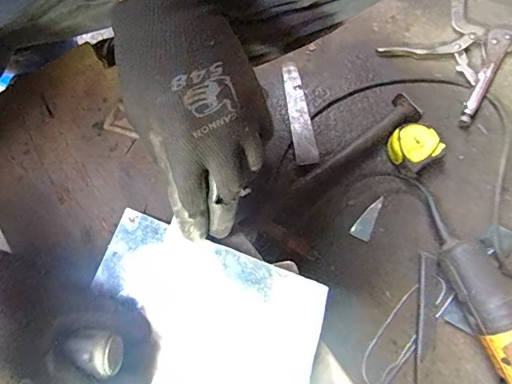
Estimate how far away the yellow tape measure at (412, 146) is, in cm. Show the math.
Opposite edges: (386, 145), (446, 145)
True size ≈ 8.5 cm
Size in pixels = 446 − 386 = 60 px
Focal length ≈ 430 px
Depth = focal length × true size ÷ size in pixels = 430 × 8.5 ÷ 60 = 60.9 cm
